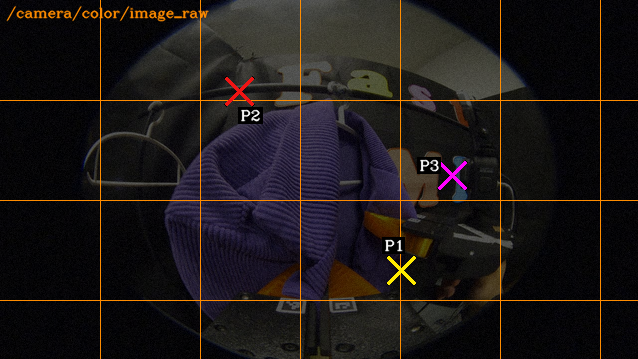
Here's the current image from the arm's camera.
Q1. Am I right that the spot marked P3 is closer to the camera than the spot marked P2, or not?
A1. No

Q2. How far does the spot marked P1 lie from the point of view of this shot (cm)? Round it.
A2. 55cm

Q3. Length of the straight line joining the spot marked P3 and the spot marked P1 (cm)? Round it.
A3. 56cm

